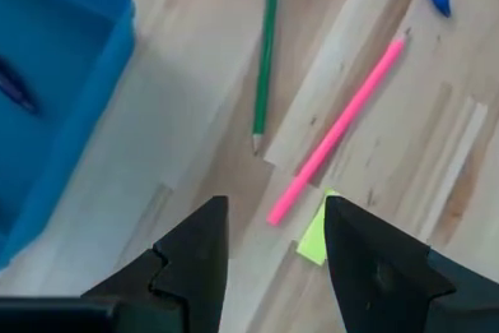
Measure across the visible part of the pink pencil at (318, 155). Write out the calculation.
Real size ≈ 16.8 cm
Edge pixels: (270, 223), (404, 36)
Apparent size = √((404 − 270)² + (223 − 36)²) = 230 px
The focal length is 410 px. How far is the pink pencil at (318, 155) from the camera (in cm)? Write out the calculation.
Distance = focal length × real size / apparent size = 410 × 16.8 / 230 = 29.9 cm
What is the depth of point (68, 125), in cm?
21.9
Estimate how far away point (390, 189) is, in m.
0.297
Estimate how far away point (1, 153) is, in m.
0.278
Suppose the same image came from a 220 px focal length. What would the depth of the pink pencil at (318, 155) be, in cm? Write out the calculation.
Distance = focal length × real size / apparent size = 220 × 16.8 / 230 = 16.1 cm
